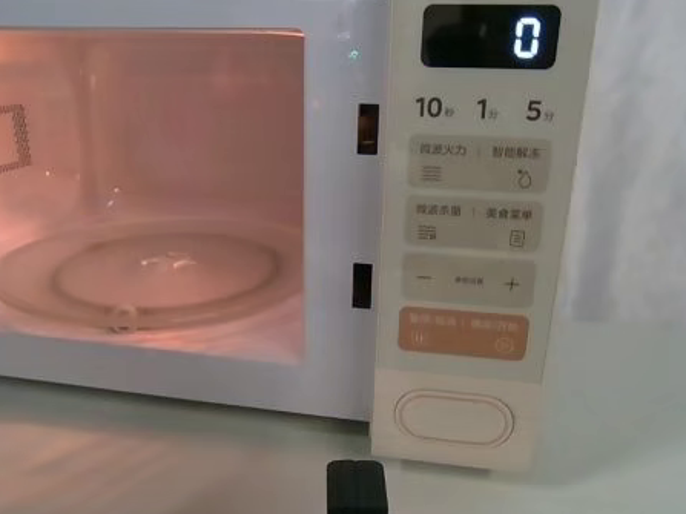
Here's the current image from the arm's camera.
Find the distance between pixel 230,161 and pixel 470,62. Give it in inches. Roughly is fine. The distance is about 15 inches.
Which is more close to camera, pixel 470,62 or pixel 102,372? The nearer one is pixel 470,62.
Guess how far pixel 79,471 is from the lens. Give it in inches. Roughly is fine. It's about 12 inches away.
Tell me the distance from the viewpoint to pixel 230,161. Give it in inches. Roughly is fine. Its depth is about 23 inches.
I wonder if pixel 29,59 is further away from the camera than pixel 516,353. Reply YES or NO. YES
